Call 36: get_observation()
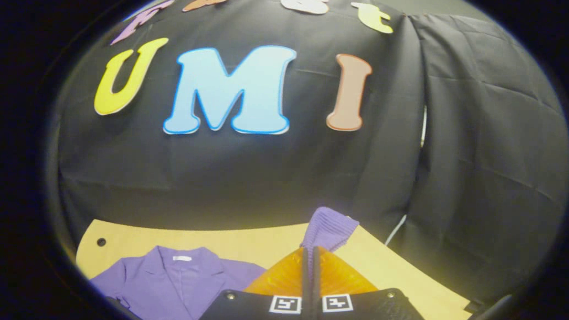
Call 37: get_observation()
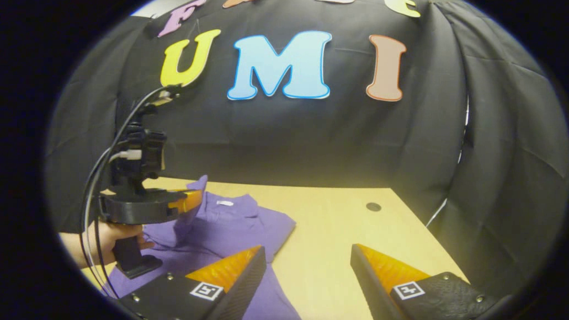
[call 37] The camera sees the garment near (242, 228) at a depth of 0.400 metres.
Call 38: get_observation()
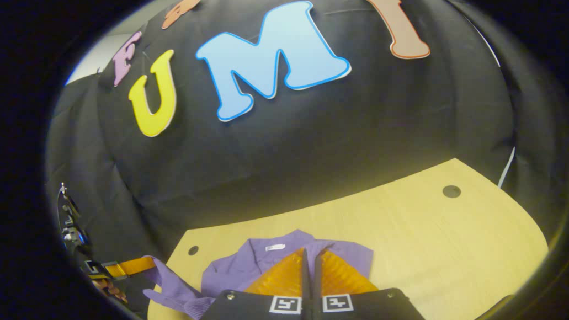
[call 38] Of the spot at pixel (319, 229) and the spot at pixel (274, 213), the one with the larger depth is the spot at pixel (274, 213).
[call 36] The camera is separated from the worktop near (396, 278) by 0.288 metres.
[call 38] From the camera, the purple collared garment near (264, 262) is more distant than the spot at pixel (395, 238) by 0.079 metres.
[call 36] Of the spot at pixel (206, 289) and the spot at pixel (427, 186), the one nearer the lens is the spot at pixel (206, 289).
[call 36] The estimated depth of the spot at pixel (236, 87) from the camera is 0.409 metres.
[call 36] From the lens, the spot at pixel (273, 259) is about 0.396 metres away.
